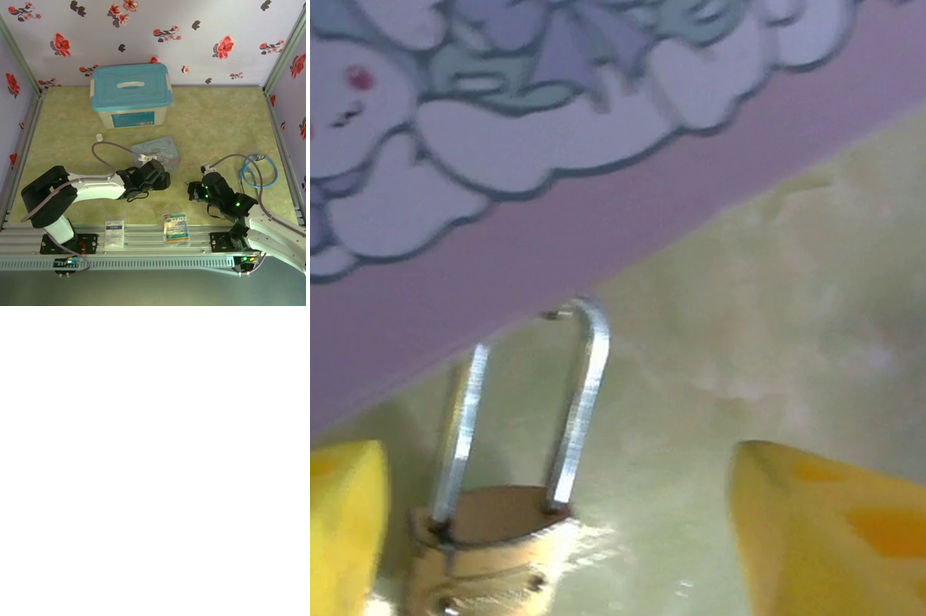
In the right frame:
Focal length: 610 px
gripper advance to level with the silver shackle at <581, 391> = 1 cm
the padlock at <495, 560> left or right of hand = left
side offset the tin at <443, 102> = 1 cm to the left
